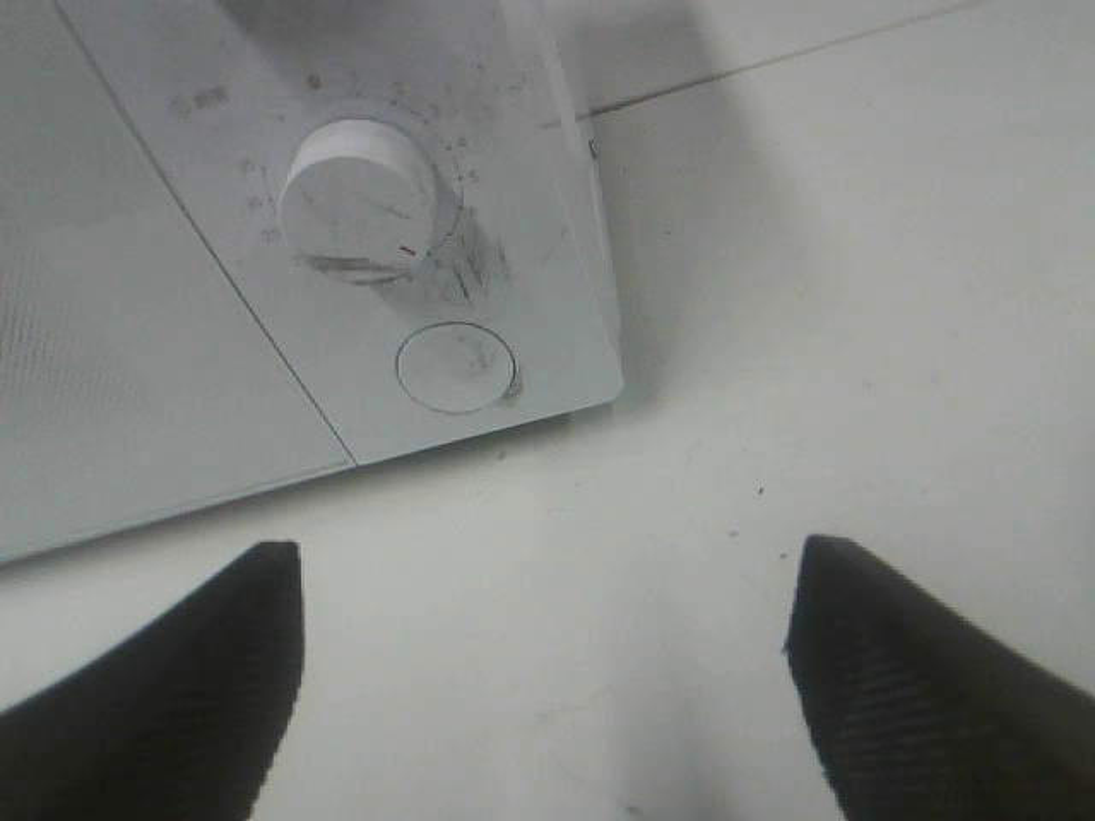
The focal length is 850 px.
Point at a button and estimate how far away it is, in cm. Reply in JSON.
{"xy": [454, 368], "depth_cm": 25.8}
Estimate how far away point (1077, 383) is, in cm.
24.5
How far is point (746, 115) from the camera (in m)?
0.42
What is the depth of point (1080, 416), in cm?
23.7
